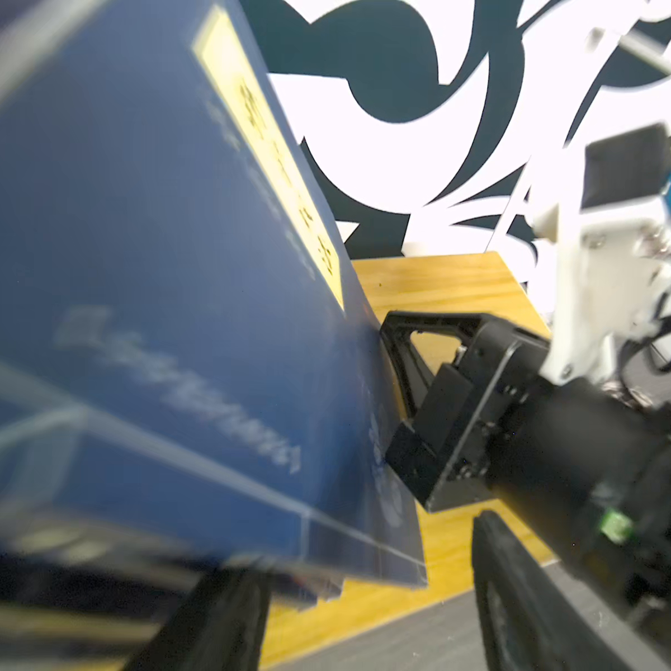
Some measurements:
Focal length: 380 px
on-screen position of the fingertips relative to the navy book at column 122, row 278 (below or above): below
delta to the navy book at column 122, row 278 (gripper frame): 3 centimetres left / 7 centimetres up / 1 centimetre back
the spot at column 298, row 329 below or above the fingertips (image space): above
